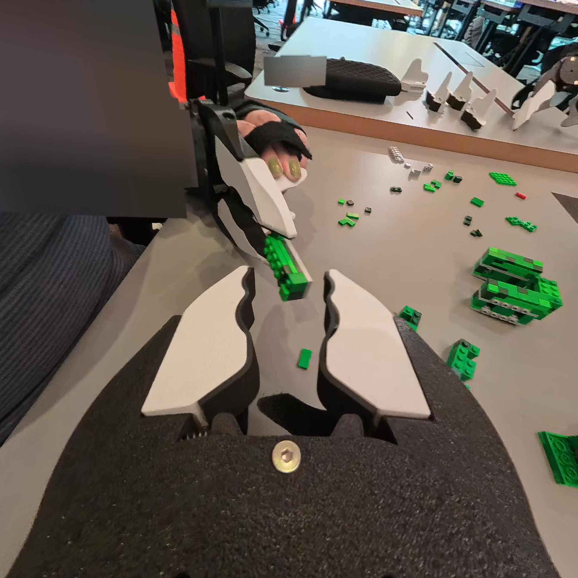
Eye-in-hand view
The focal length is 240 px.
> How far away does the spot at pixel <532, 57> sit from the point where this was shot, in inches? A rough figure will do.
106
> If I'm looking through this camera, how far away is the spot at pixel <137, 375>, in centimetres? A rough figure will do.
7
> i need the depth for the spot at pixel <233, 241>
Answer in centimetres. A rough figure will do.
21
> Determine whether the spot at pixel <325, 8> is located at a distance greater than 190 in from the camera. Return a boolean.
False
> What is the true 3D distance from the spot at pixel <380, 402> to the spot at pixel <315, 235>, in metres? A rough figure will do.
0.25
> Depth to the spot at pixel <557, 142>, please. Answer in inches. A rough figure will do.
19
